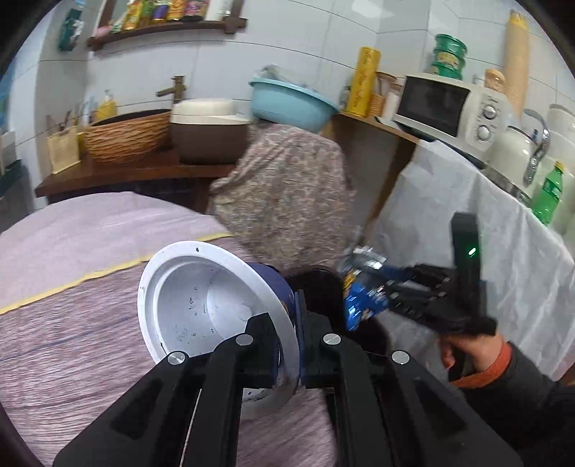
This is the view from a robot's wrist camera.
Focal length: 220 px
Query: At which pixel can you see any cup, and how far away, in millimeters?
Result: (215, 298), 140 millimetres
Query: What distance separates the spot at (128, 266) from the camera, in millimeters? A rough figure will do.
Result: 251
